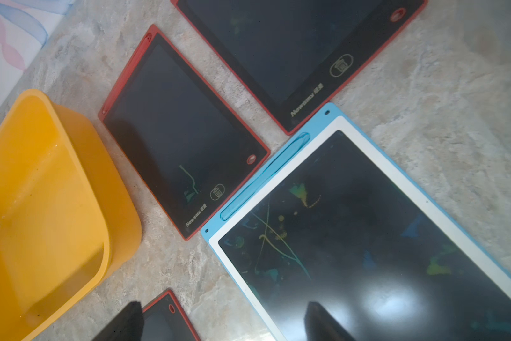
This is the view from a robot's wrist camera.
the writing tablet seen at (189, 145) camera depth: 0.263 m
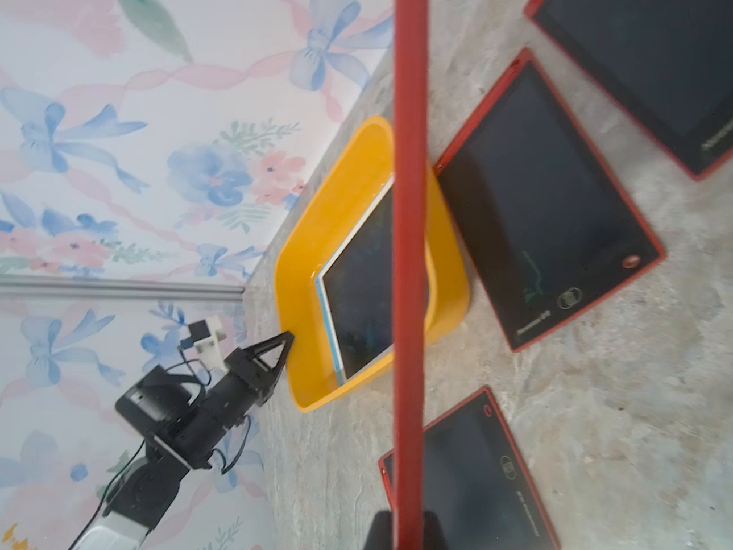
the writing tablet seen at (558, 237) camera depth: 0.333 m
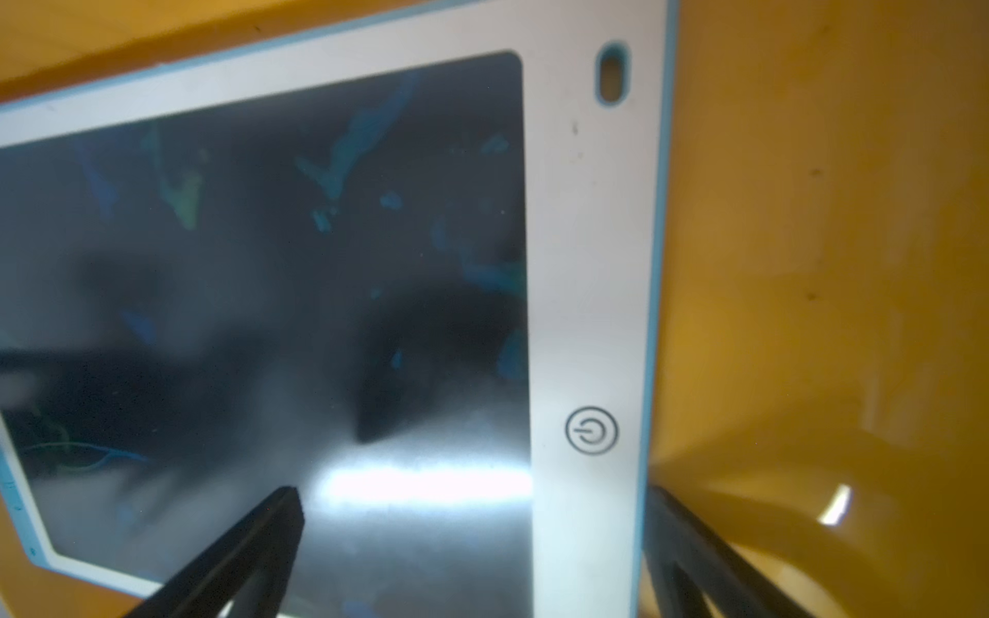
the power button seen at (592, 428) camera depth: 0.086 m
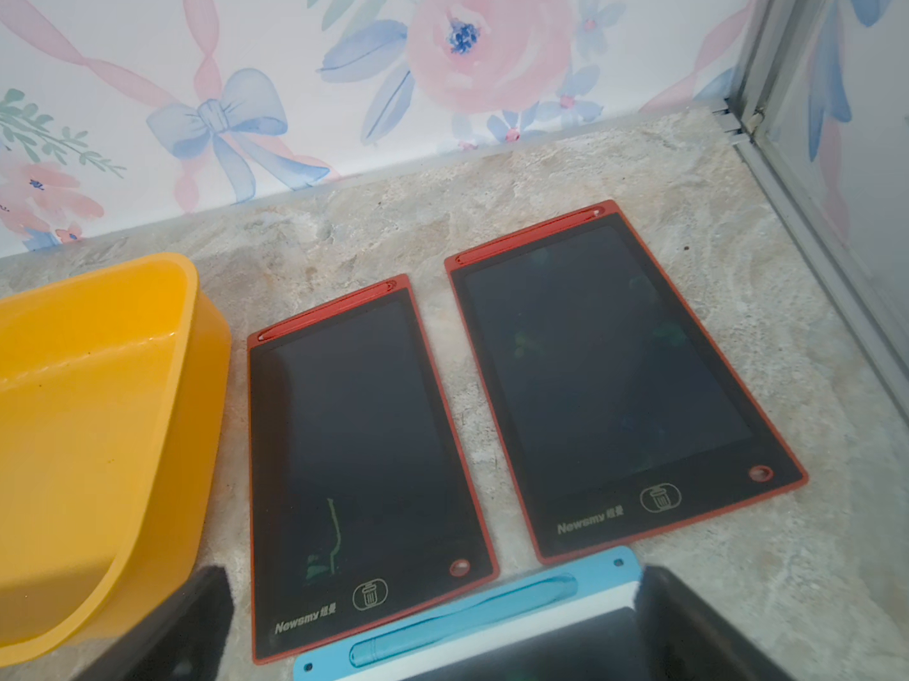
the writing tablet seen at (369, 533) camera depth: 0.261 m
